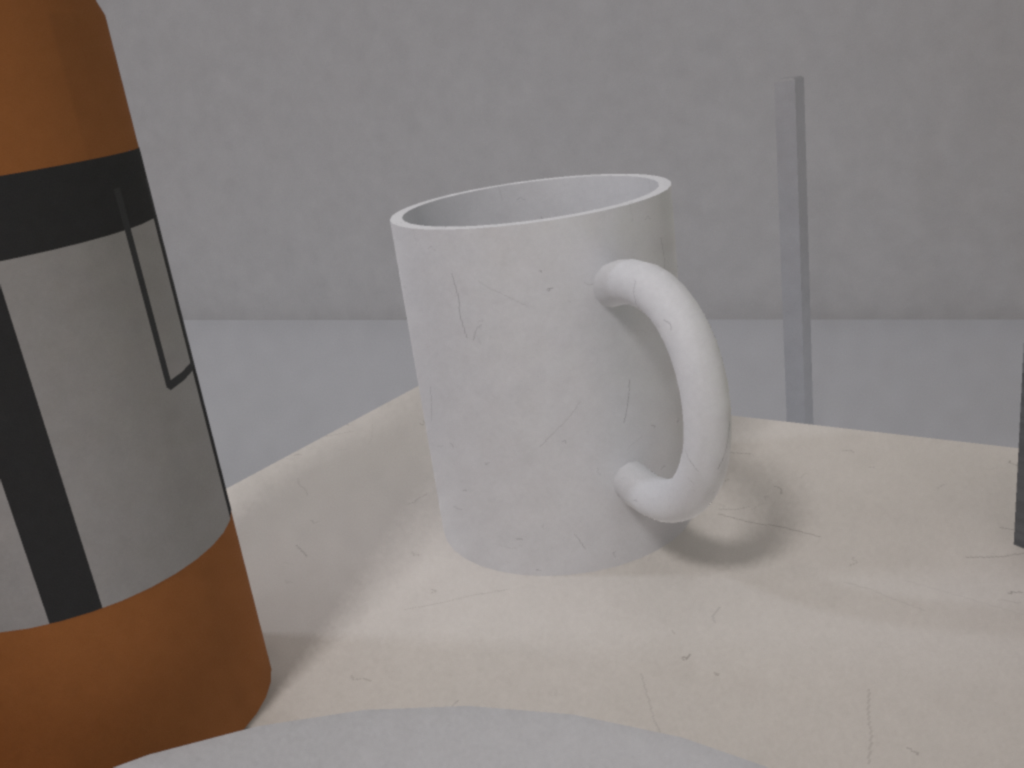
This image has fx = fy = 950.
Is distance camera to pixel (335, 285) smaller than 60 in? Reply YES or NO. NO
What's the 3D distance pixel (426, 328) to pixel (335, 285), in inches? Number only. 138.6
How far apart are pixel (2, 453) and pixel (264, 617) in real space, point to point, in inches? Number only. 3.8
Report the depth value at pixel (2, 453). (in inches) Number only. 6.1
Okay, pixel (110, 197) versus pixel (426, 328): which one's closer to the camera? pixel (110, 197)
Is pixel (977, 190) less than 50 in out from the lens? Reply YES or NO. NO
